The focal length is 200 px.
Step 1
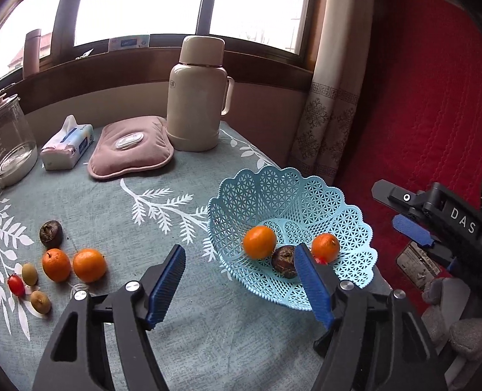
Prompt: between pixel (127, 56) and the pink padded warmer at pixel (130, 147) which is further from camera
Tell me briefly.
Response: Pixel (127, 56).

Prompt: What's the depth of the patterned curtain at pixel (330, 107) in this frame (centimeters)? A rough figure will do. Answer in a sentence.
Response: The camera is 75 cm from the patterned curtain at pixel (330, 107).

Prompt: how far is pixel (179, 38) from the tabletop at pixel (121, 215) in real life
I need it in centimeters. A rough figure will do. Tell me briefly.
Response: Best guess: 66 cm.

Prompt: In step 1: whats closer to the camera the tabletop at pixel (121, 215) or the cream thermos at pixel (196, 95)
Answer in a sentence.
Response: The tabletop sits closer.

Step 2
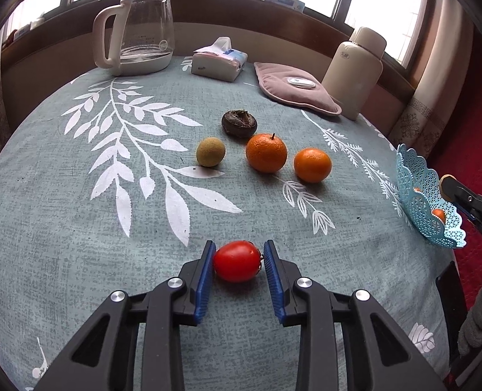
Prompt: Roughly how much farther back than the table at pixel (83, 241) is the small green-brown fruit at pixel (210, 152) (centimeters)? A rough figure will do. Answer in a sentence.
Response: The small green-brown fruit at pixel (210, 152) sits 6 cm further back.

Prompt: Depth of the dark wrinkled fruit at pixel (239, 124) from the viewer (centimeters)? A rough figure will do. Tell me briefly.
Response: 20 cm, roughly.

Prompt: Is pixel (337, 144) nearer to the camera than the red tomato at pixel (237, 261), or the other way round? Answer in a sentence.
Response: That's the red tomato at pixel (237, 261).

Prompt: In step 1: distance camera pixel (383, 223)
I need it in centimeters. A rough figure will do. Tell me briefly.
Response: Approximately 80 cm.

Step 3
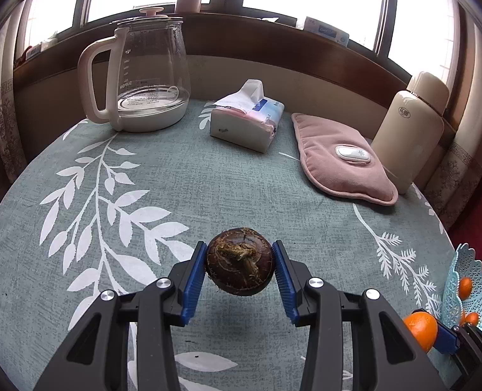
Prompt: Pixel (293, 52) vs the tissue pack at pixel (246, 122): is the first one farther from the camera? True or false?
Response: True

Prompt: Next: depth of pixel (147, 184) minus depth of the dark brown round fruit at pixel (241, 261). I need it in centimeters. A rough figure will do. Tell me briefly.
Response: 9 cm, approximately.

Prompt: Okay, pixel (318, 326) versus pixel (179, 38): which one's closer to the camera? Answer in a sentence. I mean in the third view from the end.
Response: Pixel (318, 326) is closer to the camera.

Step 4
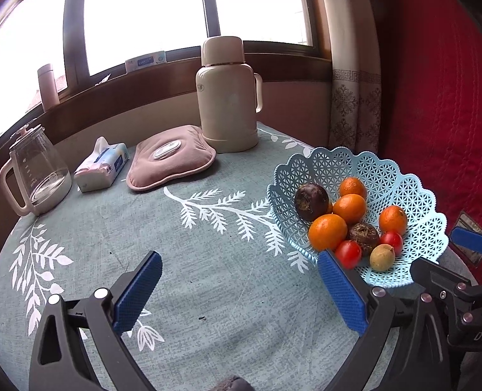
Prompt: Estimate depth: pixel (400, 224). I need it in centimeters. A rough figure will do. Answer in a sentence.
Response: The depth is 16 cm.

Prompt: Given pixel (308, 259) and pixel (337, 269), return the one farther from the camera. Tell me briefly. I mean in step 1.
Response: Probably pixel (337, 269).

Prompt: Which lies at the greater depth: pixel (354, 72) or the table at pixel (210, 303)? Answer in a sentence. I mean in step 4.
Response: It would be pixel (354, 72).

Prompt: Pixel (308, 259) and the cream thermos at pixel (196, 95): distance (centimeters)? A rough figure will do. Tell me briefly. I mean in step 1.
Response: About 35 cm, straight-line.

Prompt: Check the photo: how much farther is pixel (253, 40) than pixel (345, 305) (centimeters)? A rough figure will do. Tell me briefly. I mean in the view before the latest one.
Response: Roughly 28 cm.

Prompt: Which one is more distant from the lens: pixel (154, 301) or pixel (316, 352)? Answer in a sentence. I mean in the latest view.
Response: The farther one is pixel (154, 301).

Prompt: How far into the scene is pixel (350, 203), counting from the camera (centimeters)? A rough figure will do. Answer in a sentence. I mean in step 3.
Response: The depth is 23 cm.

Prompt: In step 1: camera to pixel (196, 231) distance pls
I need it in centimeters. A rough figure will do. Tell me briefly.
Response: Roughly 25 cm.

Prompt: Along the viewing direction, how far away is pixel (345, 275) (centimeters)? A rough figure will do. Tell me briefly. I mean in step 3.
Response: 16 cm.

